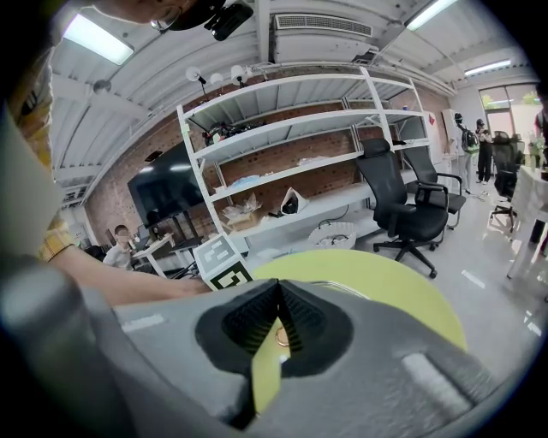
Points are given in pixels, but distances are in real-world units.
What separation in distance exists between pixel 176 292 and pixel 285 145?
74.16 inches

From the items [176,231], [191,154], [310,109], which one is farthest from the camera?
[176,231]

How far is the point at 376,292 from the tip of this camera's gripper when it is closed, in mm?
289

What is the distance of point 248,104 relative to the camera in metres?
1.169

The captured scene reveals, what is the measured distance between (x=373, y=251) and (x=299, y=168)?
1.195 m

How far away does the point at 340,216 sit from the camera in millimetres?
1885

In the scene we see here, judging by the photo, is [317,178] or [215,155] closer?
[215,155]

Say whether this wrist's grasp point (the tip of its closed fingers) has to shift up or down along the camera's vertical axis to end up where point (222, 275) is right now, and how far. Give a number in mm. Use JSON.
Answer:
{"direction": "down", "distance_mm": 32}

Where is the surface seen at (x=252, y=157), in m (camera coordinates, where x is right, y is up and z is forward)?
(-0.336, 0.803, 1.681)

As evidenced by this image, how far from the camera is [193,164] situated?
40.86 inches

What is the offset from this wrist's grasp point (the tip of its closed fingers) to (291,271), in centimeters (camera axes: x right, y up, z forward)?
(5.5, -12.7, 29.3)

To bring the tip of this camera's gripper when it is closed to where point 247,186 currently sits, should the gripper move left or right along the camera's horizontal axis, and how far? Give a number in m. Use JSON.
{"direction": "left", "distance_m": 0.257}

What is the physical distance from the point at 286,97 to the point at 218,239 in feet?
5.778

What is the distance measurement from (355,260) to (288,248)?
123.7 centimetres

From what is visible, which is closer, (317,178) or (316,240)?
(316,240)

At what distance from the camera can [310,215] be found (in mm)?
1252

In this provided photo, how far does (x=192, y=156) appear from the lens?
1016mm

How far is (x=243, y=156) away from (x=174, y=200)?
41.96 inches

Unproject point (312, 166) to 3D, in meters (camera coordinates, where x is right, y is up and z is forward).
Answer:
(0.323, 0.454, 1.118)

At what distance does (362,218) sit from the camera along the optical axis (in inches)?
64.74

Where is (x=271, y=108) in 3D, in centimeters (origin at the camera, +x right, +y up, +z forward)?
(-7.3, 139.5, 139.1)

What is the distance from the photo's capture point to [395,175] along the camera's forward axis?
98.3 centimetres

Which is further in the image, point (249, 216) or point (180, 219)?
point (180, 219)

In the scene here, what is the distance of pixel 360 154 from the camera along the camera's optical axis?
109.2 cm

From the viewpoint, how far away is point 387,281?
23.7 centimetres

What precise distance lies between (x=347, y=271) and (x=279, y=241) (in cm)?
148.0

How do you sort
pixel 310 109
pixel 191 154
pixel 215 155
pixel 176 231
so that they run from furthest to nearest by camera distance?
pixel 176 231 → pixel 310 109 → pixel 215 155 → pixel 191 154
